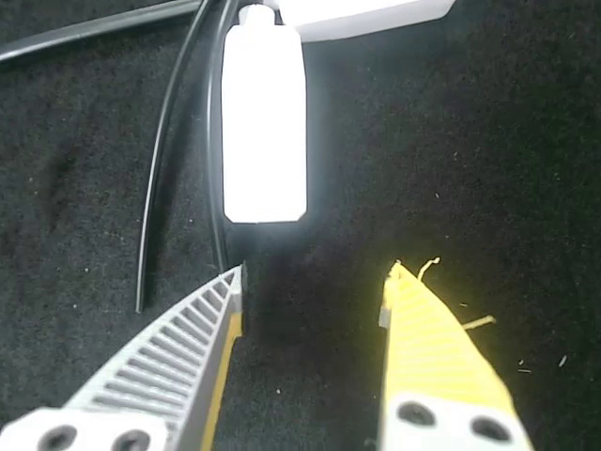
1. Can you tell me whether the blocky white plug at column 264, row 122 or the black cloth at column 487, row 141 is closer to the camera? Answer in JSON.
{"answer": "blocky white plug"}
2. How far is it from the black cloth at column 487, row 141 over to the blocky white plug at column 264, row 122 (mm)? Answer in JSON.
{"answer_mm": 75}
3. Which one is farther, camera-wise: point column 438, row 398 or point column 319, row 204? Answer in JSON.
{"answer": "point column 319, row 204"}
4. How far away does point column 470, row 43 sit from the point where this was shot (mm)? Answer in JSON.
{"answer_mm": 134}
